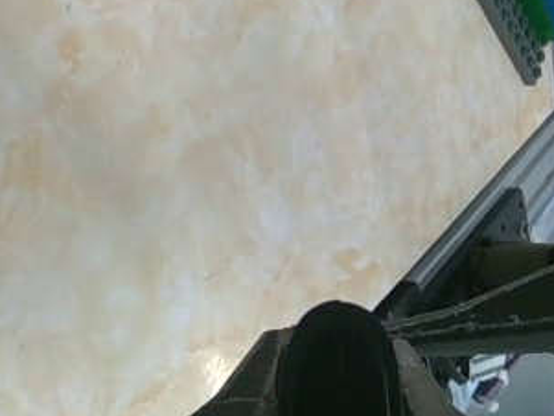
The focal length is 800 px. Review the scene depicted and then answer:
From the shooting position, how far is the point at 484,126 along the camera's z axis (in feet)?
2.01

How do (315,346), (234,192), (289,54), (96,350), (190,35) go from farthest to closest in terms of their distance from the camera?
(289,54)
(234,192)
(190,35)
(96,350)
(315,346)

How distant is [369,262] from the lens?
0.48 meters

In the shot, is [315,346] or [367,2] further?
[367,2]

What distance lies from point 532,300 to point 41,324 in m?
0.19

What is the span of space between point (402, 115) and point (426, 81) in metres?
0.04

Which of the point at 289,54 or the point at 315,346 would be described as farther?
the point at 289,54

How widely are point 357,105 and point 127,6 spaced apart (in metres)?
0.17

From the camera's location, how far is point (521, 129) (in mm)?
677

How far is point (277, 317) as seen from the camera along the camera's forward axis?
0.41 metres

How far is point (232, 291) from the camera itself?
384 mm

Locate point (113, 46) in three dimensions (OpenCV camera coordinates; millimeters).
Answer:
(-64, -63, 324)

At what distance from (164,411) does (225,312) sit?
56mm

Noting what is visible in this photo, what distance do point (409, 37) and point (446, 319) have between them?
1.116 feet

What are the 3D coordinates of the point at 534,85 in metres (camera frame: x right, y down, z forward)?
(0.228, -0.108, 0.692)

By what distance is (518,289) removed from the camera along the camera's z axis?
0.19 metres

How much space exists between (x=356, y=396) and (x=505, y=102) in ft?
1.92

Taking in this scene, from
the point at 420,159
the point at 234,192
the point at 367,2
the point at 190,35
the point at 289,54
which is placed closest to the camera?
the point at 190,35

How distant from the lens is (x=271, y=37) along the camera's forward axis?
402 millimetres

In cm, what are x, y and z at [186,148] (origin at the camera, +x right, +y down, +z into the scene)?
(-3.9, -2.6, 35.7)

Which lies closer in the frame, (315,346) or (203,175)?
(315,346)

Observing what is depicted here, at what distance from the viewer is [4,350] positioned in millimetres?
287

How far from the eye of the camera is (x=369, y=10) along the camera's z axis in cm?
47.3
